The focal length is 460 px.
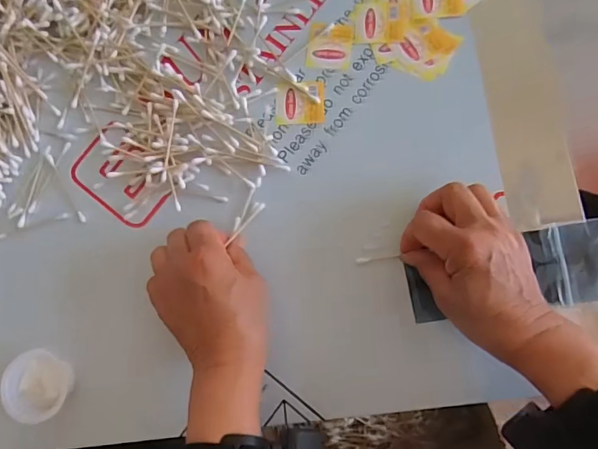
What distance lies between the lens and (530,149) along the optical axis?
0.388 m

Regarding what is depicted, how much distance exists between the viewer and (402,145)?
40.1cm

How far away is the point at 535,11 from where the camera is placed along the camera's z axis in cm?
39.4

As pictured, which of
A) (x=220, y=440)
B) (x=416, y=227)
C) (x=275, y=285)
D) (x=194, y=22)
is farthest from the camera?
(x=194, y=22)

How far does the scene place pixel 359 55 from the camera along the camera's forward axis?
413 millimetres

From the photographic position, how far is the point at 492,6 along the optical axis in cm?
40.3

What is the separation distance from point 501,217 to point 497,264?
0.050 metres

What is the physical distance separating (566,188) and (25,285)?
1.541 feet

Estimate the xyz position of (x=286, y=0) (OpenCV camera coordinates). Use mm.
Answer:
(-12, -207, 428)

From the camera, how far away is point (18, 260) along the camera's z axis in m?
0.414

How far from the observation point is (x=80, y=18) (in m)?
0.423

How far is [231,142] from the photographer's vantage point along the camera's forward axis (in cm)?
39.6

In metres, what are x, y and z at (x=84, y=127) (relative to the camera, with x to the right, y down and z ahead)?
(-0.197, -0.089, 0.424)

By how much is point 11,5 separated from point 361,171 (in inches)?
13.76

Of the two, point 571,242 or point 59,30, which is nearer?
point 571,242

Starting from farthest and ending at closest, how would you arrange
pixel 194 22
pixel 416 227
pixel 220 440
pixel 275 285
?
pixel 194 22 → pixel 275 285 → pixel 416 227 → pixel 220 440

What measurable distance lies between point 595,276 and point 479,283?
120mm

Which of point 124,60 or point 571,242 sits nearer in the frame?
point 571,242

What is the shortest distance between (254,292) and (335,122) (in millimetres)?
169

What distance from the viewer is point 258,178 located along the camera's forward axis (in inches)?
15.63

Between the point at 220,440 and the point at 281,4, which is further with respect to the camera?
the point at 281,4

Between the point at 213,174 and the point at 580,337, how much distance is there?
0.300 meters

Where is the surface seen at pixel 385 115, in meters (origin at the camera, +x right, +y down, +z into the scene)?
(0.076, -0.096, 0.405)
